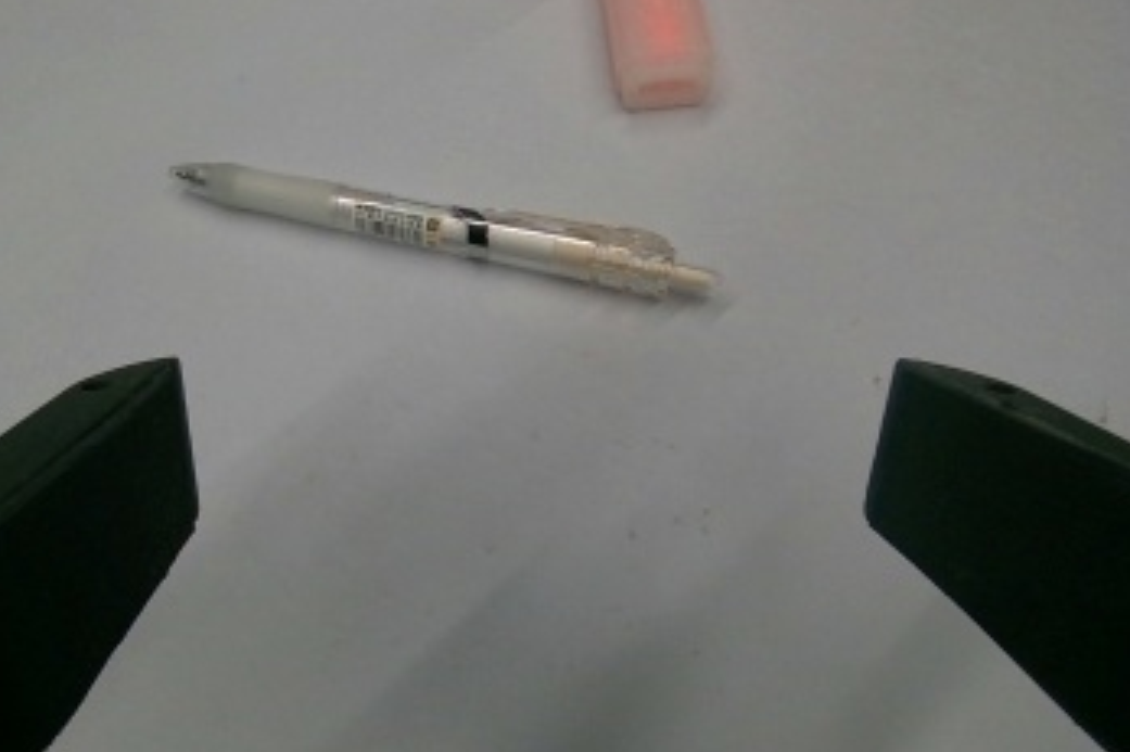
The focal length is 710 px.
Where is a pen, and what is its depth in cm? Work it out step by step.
Pixel: (441, 232)
Edges: (184, 164), (716, 280)
Apparent size = sqrt((716 - 184)**2 + (280 - 164)**2) = 544 px
Physical size ~ 14.6 cm
Depth = focal length * physical size / apparent size = 710 * 14.6 / 544 = 19.1 cm
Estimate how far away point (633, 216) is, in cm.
18.1
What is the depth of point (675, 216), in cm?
17.9
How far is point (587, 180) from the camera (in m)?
0.188
